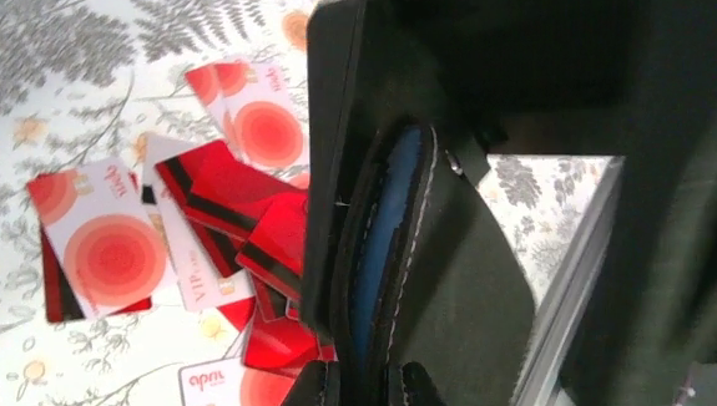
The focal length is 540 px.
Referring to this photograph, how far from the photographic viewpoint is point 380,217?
0.11m

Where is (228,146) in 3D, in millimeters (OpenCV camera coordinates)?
(-89, -39, 371)

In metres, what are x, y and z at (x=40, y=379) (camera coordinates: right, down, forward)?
(-0.160, 0.089, 0.269)

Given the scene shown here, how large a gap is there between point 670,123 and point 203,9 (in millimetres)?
387

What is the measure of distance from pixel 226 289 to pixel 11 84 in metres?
0.17

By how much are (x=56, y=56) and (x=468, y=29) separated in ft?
0.97

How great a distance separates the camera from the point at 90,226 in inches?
12.00

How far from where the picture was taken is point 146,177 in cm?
33.3

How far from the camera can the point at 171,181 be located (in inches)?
13.36

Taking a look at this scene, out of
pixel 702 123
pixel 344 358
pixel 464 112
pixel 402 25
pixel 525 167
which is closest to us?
pixel 702 123

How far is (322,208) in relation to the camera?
0.376 ft

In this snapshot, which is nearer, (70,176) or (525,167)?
(70,176)

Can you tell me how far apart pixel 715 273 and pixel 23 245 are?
0.31 meters

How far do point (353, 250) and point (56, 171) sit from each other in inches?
10.36

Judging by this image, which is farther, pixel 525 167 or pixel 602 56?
pixel 525 167

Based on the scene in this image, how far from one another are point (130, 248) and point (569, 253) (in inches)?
16.29

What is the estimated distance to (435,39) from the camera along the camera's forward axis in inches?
5.20

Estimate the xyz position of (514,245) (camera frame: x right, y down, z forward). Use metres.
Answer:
(0.144, 0.040, 0.500)

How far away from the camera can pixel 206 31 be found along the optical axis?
0.39 metres

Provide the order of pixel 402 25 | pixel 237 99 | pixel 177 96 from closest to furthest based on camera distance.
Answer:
1. pixel 402 25
2. pixel 177 96
3. pixel 237 99

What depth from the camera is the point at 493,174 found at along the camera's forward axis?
51.7 cm

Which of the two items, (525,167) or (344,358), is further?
(525,167)

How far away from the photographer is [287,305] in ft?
1.14
